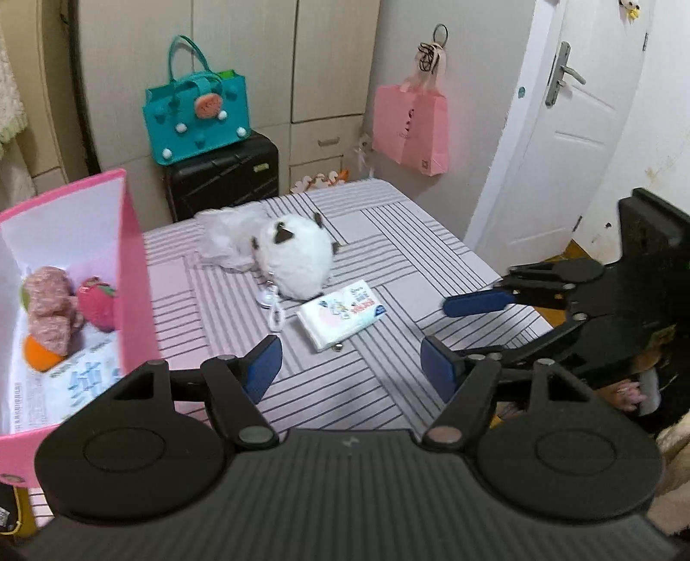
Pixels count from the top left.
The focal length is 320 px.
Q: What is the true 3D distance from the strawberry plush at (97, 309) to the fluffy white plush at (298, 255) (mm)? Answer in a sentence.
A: The 3D distance between the strawberry plush at (97, 309) and the fluffy white plush at (298, 255) comes to 201mm.
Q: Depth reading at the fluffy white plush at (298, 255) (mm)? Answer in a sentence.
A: From the viewpoint of this photo, the fluffy white plush at (298, 255) is 298mm away.
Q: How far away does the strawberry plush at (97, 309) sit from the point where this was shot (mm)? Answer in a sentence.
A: The strawberry plush at (97, 309) appears at a camera distance of 226mm.
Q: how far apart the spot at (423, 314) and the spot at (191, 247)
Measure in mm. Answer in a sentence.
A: Between the spot at (423, 314) and the spot at (191, 247), the distance is 287mm.
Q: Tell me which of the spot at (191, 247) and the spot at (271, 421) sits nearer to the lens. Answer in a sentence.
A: Of the spot at (191, 247) and the spot at (271, 421), the camera is closer to the spot at (271, 421).
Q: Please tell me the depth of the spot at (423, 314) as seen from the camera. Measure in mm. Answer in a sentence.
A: From the viewpoint of this photo, the spot at (423, 314) is 335mm away.
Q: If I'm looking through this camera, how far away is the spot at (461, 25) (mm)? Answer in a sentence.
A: The camera sees the spot at (461, 25) at a depth of 724mm.
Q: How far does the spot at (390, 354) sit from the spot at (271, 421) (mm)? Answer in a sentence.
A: Between the spot at (271, 421) and the spot at (390, 354), the distance is 126mm.
